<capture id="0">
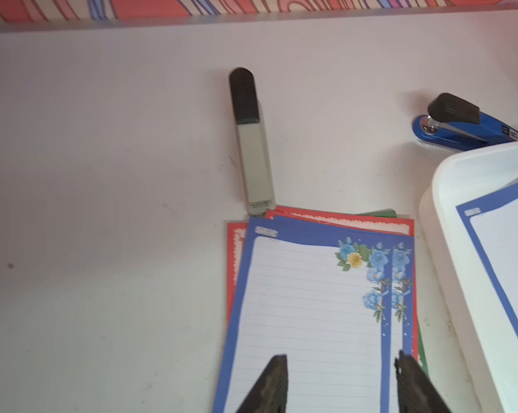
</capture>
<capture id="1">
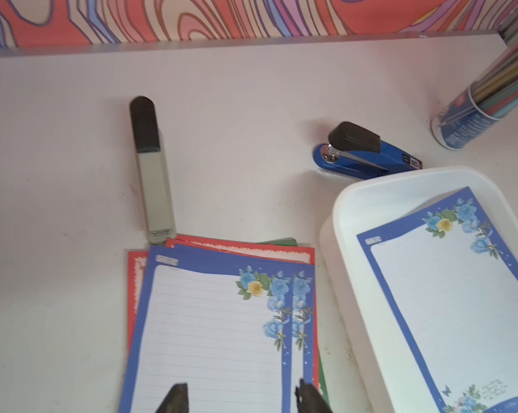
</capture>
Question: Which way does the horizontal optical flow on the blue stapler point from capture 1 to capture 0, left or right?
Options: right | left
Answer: right

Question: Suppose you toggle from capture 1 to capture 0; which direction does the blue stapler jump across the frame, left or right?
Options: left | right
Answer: right

